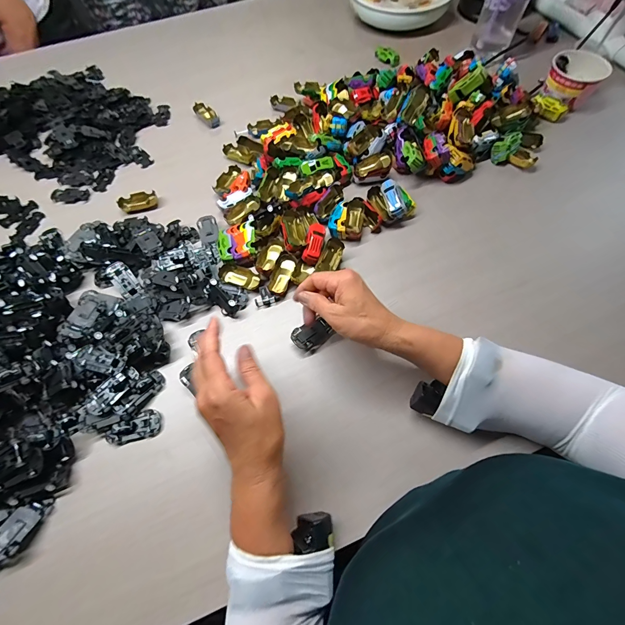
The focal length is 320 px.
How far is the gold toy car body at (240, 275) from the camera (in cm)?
47.8
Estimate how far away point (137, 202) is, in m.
0.545
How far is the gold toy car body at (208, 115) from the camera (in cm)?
64.7
